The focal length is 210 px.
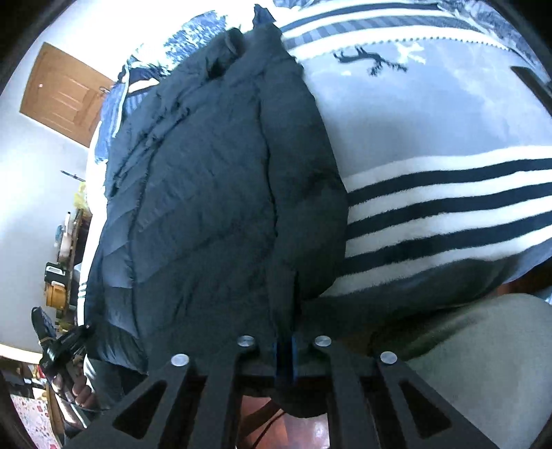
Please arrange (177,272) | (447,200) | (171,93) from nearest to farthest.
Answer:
1. (447,200)
2. (177,272)
3. (171,93)

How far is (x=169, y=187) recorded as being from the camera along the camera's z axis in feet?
0.768

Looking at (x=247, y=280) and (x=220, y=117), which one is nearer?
(x=247, y=280)

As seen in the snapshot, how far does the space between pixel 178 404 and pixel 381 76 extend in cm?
31.5

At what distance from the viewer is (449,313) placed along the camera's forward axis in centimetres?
10.1

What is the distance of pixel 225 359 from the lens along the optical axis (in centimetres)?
7.0

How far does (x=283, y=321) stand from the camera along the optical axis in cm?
10.3

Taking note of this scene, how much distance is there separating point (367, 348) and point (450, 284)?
0.226ft

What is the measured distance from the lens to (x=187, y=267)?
7.29 inches

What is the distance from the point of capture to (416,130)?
0.465ft

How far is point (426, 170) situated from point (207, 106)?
0.940ft

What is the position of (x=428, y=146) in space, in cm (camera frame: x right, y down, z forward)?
(12.8, -8.3, 13.5)

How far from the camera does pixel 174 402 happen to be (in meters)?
0.045

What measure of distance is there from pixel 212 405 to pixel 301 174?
152mm

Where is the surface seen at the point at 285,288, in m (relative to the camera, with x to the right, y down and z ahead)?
(0.004, 0.024, 0.112)

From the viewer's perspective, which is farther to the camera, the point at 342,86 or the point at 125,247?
the point at 125,247

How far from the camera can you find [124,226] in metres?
0.278
